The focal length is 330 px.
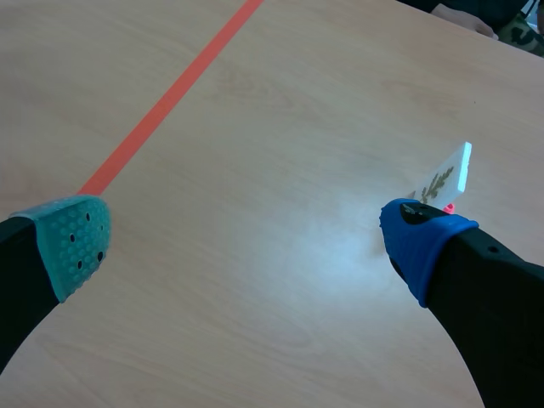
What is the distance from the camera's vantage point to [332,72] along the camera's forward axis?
1.451ft

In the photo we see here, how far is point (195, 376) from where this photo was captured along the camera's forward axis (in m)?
0.272

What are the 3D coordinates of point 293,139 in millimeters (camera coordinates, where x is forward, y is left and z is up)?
(388, -19, 73)

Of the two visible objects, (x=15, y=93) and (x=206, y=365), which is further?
(x=15, y=93)

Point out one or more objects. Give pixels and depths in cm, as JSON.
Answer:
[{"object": "fern-like leaf card", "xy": [441, 176], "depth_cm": 31.1}]

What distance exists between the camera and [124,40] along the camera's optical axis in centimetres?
42.8

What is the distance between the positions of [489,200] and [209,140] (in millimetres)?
329

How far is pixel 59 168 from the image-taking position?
13.32 inches

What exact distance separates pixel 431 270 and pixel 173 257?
265 mm

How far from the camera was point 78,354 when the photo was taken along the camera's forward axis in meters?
0.269

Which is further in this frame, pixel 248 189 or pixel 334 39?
pixel 334 39

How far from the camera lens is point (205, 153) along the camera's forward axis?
0.366m

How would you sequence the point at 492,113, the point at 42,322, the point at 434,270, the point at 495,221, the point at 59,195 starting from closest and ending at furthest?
the point at 434,270 → the point at 42,322 → the point at 59,195 → the point at 495,221 → the point at 492,113

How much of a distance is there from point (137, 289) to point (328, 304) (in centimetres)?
17.5

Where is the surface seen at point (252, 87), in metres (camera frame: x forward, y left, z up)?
(0.415, 0.032, 0.144)

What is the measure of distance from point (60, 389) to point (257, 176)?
252 millimetres

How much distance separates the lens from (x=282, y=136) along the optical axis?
0.388 m

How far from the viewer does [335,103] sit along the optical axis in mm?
419
